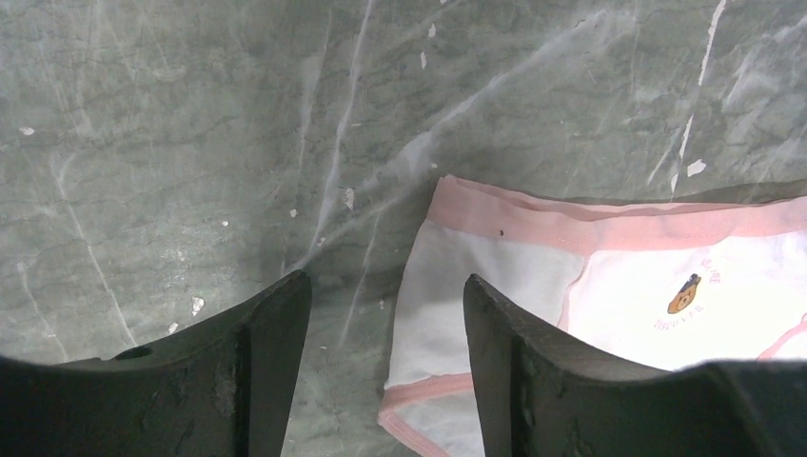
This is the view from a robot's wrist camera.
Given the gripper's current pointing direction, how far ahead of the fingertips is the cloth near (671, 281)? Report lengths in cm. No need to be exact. 2
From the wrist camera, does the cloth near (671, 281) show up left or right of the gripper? right
